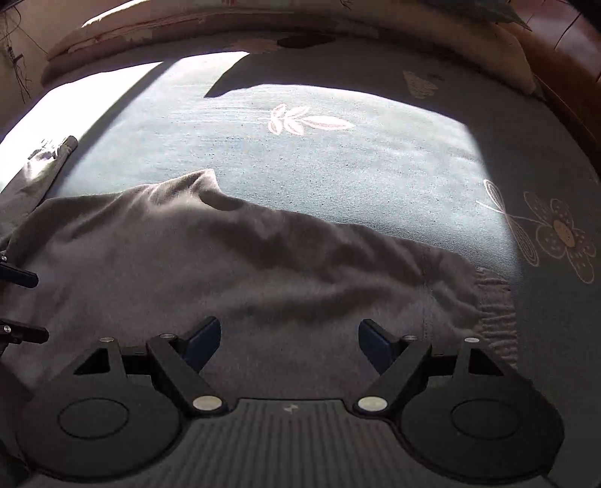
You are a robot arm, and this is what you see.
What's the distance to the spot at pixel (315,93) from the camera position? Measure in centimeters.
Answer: 40.8
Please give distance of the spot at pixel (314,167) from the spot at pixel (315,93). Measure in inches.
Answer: 7.6
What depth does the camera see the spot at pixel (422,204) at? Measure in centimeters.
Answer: 28.5
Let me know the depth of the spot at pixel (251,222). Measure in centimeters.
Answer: 26.1
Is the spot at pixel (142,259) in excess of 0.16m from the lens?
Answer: Yes
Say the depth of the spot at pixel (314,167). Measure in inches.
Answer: 12.3
